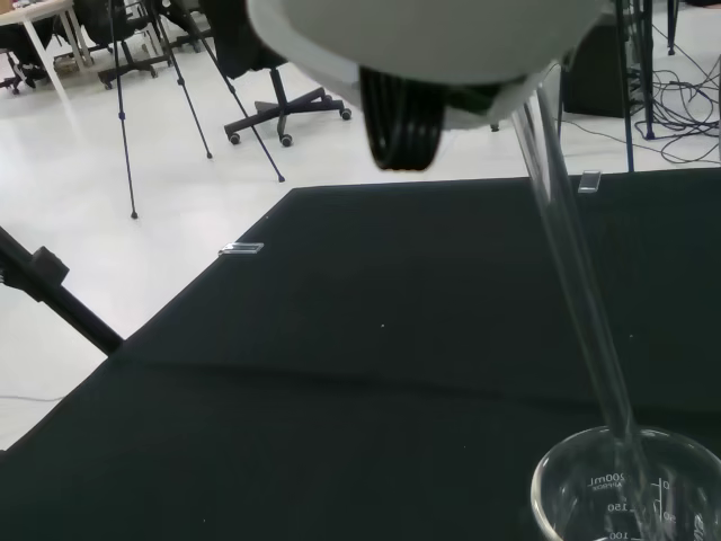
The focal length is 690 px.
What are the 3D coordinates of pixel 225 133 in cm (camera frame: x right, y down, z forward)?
(-74.8, -75.2, 373.9)

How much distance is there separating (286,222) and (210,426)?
1.041 feet

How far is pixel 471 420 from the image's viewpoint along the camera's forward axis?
1.388 ft

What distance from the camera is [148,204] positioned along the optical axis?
3043 millimetres

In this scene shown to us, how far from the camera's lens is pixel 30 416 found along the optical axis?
1.819m

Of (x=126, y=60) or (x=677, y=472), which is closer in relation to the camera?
(x=677, y=472)

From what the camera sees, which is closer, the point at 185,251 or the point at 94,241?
the point at 185,251

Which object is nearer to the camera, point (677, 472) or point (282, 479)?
point (677, 472)

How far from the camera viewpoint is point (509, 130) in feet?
9.631

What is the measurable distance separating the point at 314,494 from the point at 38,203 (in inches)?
133.24

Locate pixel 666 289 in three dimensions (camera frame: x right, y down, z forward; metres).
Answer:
(0.218, 0.012, 0.500)

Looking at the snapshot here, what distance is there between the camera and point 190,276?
92.77 inches

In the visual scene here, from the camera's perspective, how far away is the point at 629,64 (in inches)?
105.46

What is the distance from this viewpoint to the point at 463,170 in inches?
105.43

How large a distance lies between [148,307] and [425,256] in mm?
1785

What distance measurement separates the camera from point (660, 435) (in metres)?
0.256

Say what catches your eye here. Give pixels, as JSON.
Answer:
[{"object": "thin glass rod", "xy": [575, 272]}, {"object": "small clear glass beaker", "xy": [630, 486]}]

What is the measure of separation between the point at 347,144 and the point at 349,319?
2.730 m
